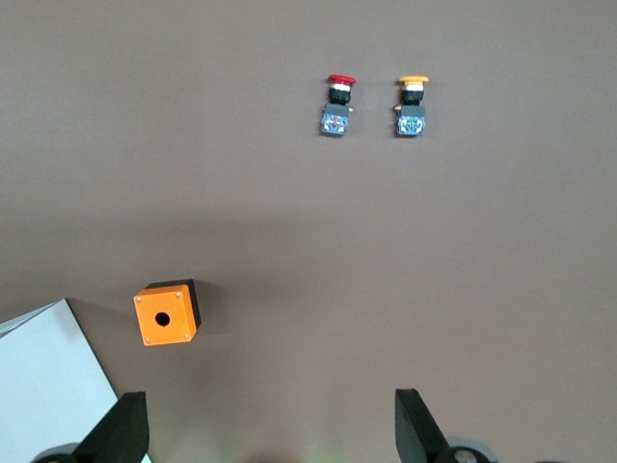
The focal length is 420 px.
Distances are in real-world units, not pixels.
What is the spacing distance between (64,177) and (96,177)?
49mm

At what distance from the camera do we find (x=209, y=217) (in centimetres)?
63.3

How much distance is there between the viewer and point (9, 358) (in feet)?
1.654

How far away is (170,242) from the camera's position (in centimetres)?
64.1

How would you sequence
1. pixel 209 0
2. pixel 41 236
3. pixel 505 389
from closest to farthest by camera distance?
pixel 209 0, pixel 41 236, pixel 505 389

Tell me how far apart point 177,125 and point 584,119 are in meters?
0.578

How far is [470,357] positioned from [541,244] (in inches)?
8.15

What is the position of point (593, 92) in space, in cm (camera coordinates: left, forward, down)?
(-39.4, 59.4, -19.3)

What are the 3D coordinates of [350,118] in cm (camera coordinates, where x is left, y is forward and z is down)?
(-5.9, 60.5, -16.0)

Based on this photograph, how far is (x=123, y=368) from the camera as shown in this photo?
2.240 ft

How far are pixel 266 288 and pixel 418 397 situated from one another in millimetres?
528

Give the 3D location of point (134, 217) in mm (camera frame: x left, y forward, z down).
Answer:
(264, 634, -21)

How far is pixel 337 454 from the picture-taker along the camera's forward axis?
2.333 ft

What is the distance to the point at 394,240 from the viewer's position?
637 mm

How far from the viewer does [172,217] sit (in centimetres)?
63.4

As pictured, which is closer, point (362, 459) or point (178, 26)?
point (178, 26)

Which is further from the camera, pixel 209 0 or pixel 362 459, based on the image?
pixel 362 459

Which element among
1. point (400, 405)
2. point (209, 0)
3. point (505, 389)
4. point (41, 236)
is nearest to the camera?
point (400, 405)

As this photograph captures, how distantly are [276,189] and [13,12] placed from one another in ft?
1.433

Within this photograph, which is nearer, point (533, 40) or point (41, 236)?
point (533, 40)

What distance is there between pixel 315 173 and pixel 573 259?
0.412m

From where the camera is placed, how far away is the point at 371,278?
64.9 cm

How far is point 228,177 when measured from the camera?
2.040 ft
